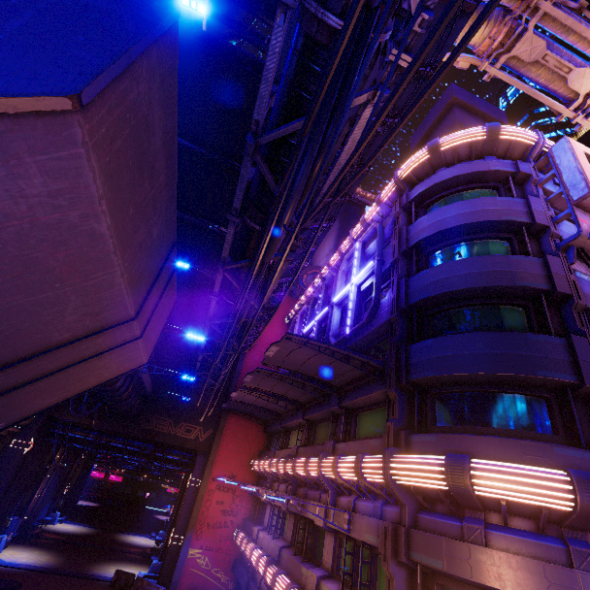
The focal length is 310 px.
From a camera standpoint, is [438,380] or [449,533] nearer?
[449,533]

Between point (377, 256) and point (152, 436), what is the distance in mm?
23761

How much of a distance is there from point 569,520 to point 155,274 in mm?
11172

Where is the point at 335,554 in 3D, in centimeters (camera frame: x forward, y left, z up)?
(1223, -158, -1014)

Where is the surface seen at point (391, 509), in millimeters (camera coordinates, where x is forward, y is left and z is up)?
(9712, -3009, -6687)

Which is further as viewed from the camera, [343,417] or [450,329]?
[343,417]

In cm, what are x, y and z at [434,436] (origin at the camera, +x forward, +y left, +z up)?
(890, -399, -404)

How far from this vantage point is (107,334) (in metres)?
7.90

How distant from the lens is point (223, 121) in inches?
462

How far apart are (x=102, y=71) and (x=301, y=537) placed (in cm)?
1941

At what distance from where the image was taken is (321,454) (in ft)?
44.8

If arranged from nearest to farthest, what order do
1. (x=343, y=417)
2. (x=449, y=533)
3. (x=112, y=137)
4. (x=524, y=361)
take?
1. (x=112, y=137)
2. (x=449, y=533)
3. (x=524, y=361)
4. (x=343, y=417)

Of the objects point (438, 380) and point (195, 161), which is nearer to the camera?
point (438, 380)

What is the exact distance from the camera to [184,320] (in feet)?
97.3

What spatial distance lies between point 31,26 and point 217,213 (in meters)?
12.8

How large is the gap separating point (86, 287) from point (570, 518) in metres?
10.9

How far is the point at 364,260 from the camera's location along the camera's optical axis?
18395 mm

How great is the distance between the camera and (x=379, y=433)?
12360 mm

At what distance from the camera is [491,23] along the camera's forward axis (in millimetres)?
11784

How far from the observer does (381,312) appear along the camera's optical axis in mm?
14011

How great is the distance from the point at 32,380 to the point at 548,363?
44.5 ft

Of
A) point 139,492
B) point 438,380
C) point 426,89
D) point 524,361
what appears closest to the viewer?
point 426,89

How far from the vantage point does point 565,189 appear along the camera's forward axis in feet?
36.7
